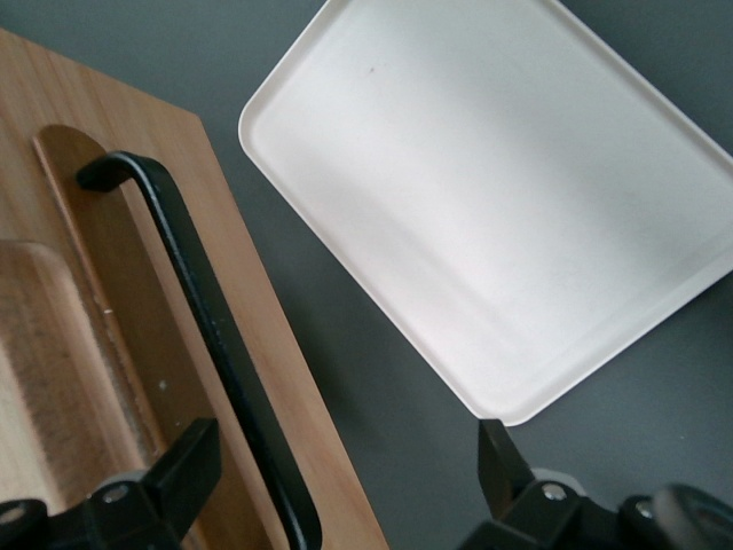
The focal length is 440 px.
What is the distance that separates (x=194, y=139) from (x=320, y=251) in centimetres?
18.3

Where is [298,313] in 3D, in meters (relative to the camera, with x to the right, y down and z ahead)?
(-0.072, 0.037, 0.436)

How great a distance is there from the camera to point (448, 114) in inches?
14.79

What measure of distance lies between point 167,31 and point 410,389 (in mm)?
437

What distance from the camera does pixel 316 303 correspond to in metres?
0.43

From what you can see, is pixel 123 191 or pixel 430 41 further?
pixel 430 41

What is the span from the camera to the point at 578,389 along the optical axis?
36.2 centimetres

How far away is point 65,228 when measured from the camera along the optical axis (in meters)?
0.15

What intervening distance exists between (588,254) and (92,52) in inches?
21.72

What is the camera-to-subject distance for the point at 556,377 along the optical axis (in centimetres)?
36.7

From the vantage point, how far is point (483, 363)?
1.262 feet

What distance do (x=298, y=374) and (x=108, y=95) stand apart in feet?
0.55

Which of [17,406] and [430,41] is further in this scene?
[430,41]

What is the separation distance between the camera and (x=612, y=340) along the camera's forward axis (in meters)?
0.35

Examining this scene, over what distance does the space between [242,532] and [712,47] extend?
1.372 ft

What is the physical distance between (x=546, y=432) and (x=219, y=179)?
0.33 m

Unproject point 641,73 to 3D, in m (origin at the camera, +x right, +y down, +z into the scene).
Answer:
(0.204, -0.153, 0.330)

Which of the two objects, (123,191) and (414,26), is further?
(414,26)

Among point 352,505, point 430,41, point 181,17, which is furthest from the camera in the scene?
point 181,17

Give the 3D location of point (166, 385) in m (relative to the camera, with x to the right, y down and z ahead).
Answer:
(-0.074, 0.039, 0.158)

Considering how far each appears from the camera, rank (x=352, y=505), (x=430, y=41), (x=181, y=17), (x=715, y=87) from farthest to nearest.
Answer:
(x=181, y=17), (x=430, y=41), (x=715, y=87), (x=352, y=505)

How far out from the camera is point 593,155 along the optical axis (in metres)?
0.34

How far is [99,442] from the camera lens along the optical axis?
140 mm
